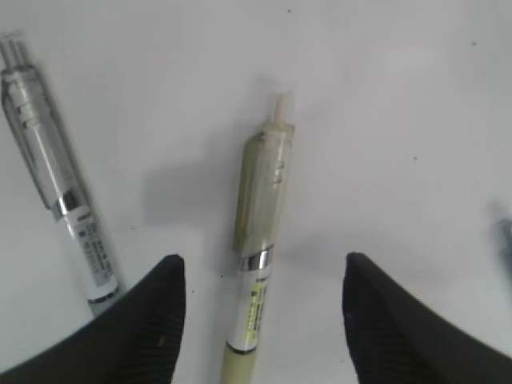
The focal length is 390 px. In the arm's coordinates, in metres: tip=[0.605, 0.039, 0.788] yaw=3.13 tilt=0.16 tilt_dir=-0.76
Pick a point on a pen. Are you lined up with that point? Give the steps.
Pen: pixel (27, 110)
Going straight down, the gripper lands at: (269, 253)
Offset right in the picture ≈ -0.083 m
Offset up in the picture ≈ 0.050 m
Picture right, in the arm's axes = (cos(yaw), sin(yaw)) = (cos(3.13), sin(3.13)) = (-1.000, 0.012)
Picture up, in the arm's axes = (-sin(yaw), cos(yaw)) = (-0.012, -1.000)
Move = offset right * picture right + offset up * picture up = -0.083 * (-1.000, 0.012) + 0.050 * (-0.012, -1.000) = (0.082, -0.051) m
Target = tip + move = (0.605, 0.039) + (0.082, -0.051) = (0.687, -0.012) m
Distance to move = sqrt(0.082^2 + (-0.051)^2) = 0.097 m
Lined up (within 0.02 m)? 0.097 >= 0.02, so no
